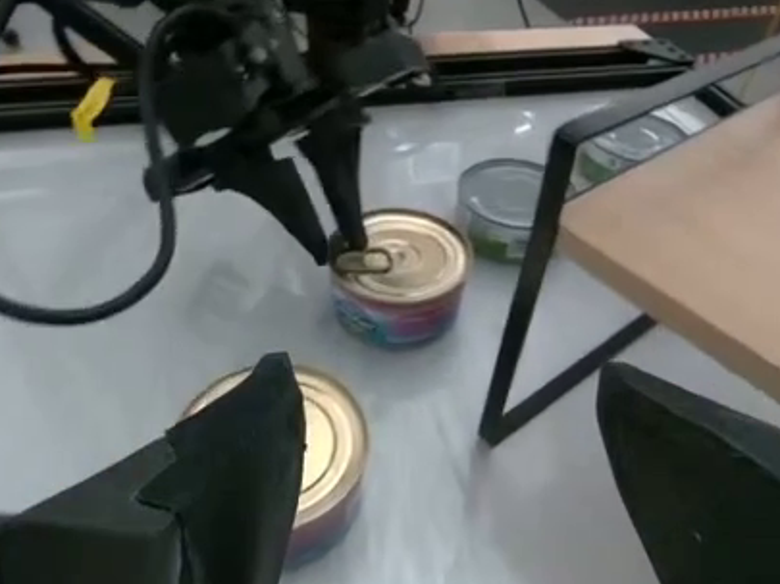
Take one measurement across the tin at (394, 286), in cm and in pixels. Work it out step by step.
True size ≈ 8.7 cm
Opposite edges: (379, 345), (415, 213)
Size in the image = √((415 − 379)² + (345 − 213)²) = 137 px
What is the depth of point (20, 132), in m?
0.55
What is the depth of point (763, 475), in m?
0.07
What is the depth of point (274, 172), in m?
0.36
